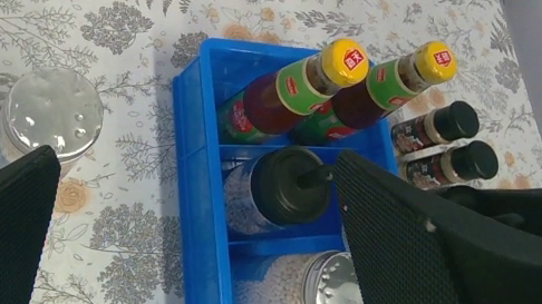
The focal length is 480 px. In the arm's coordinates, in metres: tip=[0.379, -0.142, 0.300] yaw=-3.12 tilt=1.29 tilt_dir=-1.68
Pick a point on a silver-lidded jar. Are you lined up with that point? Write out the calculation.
Silver-lidded jar: at (52, 111)
Spot straight below the gripper: (55, 239)
Error right in the picture: about -0.030 m
Error up in the picture: about 0.058 m
Picture right, in the arm's axes = (cos(yaw), sin(yaw)) = (cos(-3.12), sin(-3.12)) = (-1.000, -0.022)
Picture up, in the arm's axes = (-sin(yaw), cos(yaw)) = (0.022, -1.000)
Move = error right * picture right + error up * picture up = -0.030 * (-1.000, -0.022) + 0.058 * (0.022, -1.000) = (0.031, -0.057) m
New position = tip + move = (0.379, -0.142) + (0.031, -0.057) = (0.410, -0.199) m
Distance to move = sqrt(0.031^2 + (-0.057)^2) = 0.065 m
Lined up (within 0.02 m)? 0.065 >= 0.02, so no
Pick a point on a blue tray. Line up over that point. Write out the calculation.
Blue tray: at (232, 61)
Spot straight below the gripper: (55, 239)
Error right in the picture: about 0.132 m
Error up in the picture: about 0.160 m
Picture right, in the arm's axes = (cos(yaw), sin(yaw)) = (cos(-3.12), sin(-3.12)) = (-1.000, -0.022)
Picture up, in the arm's axes = (-sin(yaw), cos(yaw)) = (0.022, -1.000)
Move = error right * picture right + error up * picture up = 0.132 * (-1.000, -0.022) + 0.160 * (0.022, -1.000) = (-0.128, -0.163) m
New position = tip + move = (0.379, -0.142) + (-0.128, -0.163) = (0.251, -0.305) m
Distance to move = sqrt((-0.128)^2 + (-0.163)^2) = 0.207 m
Already lined up (within 0.02 m)? 0.207 >= 0.02, so no
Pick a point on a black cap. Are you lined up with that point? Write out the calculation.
Black cap: at (472, 157)
Spot straight below the gripper: (55, 239)
Error right in the picture: about 0.383 m
Error up in the picture: about 0.086 m
Picture right, in the arm's axes = (cos(yaw), sin(yaw)) = (cos(-3.12), sin(-3.12)) = (-1.000, -0.022)
Picture up, in the arm's axes = (-sin(yaw), cos(yaw)) = (0.022, -1.000)
Move = error right * picture right + error up * picture up = 0.383 * (-1.000, -0.022) + 0.086 * (0.022, -1.000) = (-0.381, -0.094) m
New position = tip + move = (0.379, -0.142) + (-0.381, -0.094) = (-0.002, -0.236) m
Distance to move = sqrt((-0.381)^2 + (-0.094)^2) = 0.392 m
Lined up (within 0.02 m)? 0.392 >= 0.02, so no
